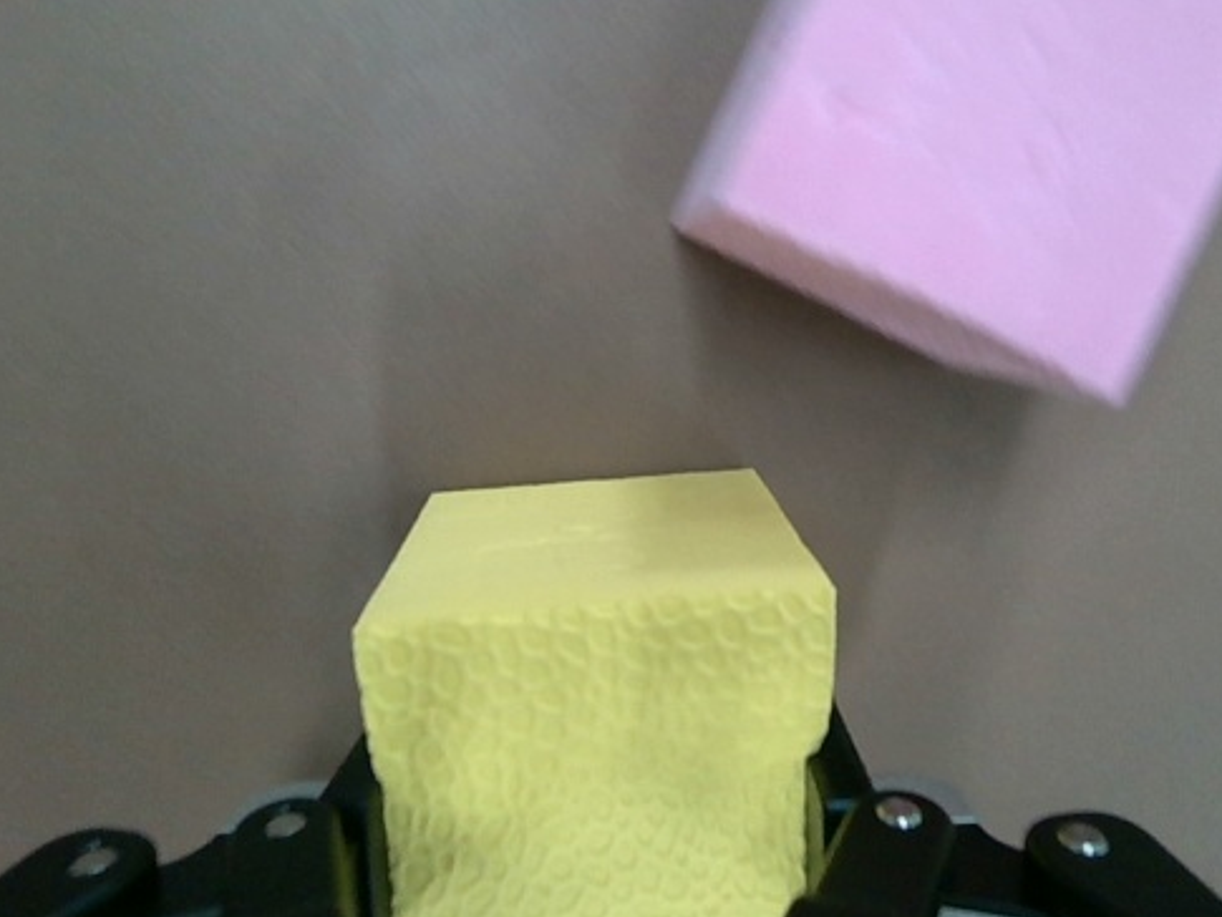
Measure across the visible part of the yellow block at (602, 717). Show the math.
Actual span ~ 5.7 cm
Edges: (366, 717), (827, 717)
Span in pixels = 827 - 366 = 461 px
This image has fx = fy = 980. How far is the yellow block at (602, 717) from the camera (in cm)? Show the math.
Distance = focal length * actual span / span in pixels = 980 * 5.7 / 461 = 12.1 cm
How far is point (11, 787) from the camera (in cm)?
17.9
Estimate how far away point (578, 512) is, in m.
0.16
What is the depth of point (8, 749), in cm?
17.9
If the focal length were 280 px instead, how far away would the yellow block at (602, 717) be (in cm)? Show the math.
Distance = focal length * actual span / span in pixels = 280 * 5.7 / 461 = 3.5 cm
